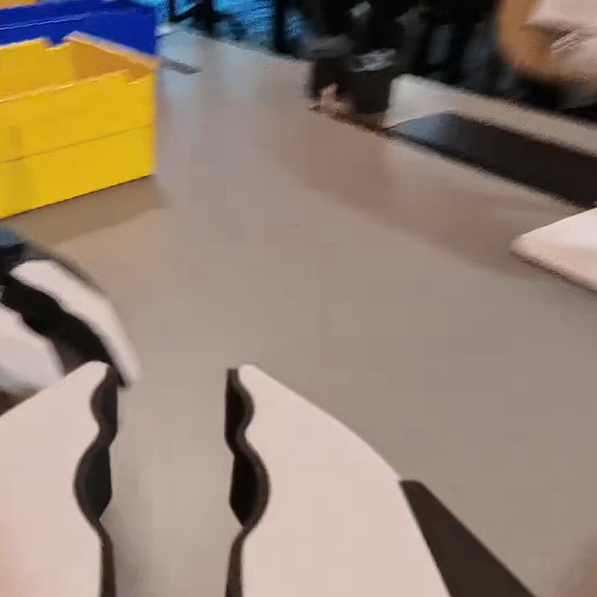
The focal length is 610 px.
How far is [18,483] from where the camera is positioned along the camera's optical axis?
0.271 ft

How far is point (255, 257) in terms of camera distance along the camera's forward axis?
1.633 feet

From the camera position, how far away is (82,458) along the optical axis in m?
0.09

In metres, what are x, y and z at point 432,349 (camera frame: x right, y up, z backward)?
(0.077, -0.036, -0.400)

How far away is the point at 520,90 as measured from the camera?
262.5cm

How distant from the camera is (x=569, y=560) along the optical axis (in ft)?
0.89

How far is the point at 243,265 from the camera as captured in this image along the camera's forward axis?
0.49 meters

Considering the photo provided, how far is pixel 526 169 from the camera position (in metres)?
0.66

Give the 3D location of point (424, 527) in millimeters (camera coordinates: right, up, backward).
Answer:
(17, -33, -88)

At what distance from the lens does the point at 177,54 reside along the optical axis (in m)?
1.16

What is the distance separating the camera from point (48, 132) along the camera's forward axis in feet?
1.77
